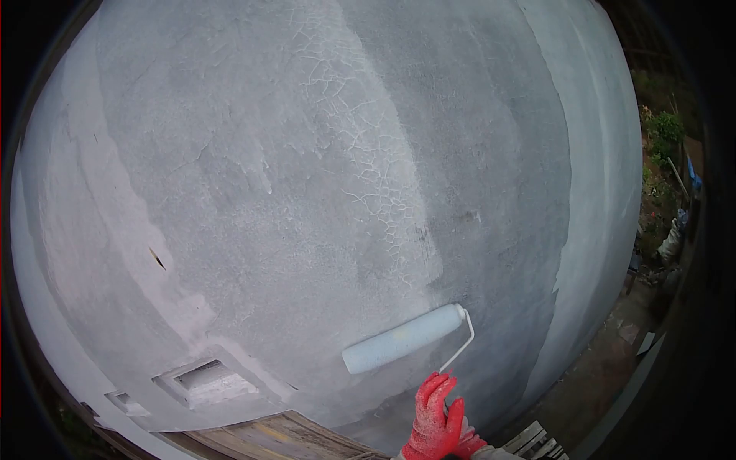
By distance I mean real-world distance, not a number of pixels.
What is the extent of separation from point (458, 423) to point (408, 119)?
1.452 ft

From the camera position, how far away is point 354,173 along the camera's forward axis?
12.22 inches

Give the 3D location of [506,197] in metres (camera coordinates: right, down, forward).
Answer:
(0.281, -0.077, 0.391)

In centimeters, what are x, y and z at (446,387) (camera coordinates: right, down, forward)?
(12.0, 21.5, 26.9)

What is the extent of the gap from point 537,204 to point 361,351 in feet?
1.611

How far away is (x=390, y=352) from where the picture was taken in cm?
37.4

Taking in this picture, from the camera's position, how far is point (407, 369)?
0.481m

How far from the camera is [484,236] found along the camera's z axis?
40.5cm

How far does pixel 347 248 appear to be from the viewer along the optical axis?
1.135ft

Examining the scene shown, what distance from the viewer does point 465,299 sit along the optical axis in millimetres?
452

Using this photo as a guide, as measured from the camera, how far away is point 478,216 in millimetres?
384

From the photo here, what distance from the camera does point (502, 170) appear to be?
0.367 m

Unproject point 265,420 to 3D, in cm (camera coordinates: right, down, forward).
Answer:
(-34.7, 65.8, 60.1)

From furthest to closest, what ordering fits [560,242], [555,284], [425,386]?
[555,284]
[560,242]
[425,386]

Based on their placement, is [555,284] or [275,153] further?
[555,284]

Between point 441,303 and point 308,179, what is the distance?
0.338m

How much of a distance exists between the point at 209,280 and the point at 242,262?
67 millimetres

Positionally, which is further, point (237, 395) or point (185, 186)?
point (237, 395)

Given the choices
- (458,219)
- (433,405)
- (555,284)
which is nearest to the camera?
(433,405)

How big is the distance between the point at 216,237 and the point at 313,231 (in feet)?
0.468

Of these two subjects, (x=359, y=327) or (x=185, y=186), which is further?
(x=359, y=327)

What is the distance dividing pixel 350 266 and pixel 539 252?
0.495 metres

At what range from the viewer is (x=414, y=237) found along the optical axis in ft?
1.200
